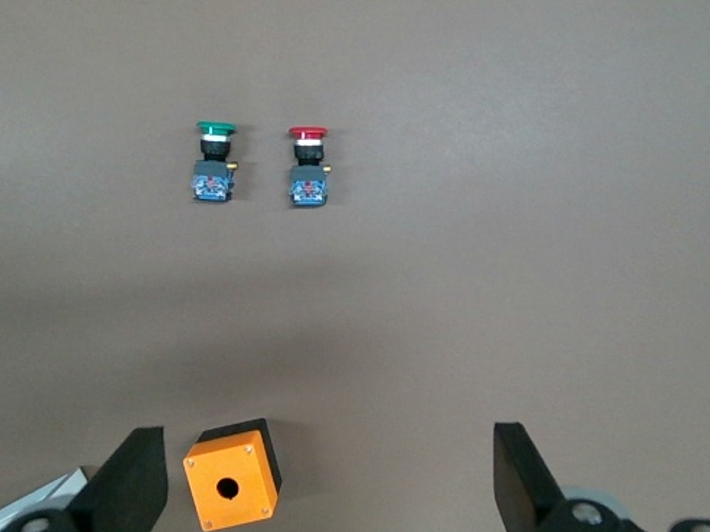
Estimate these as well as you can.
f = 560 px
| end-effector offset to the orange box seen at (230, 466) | 120 mm to the left, then 213 mm down, then 358 mm forward |
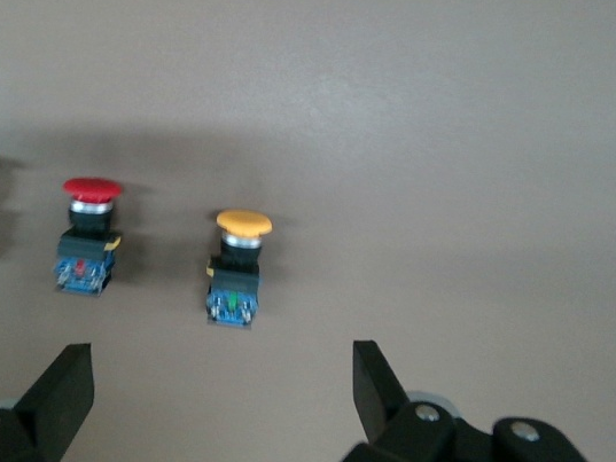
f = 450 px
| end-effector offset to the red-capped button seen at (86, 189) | 101 mm to the left, then 43 mm up, then 146 mm forward |
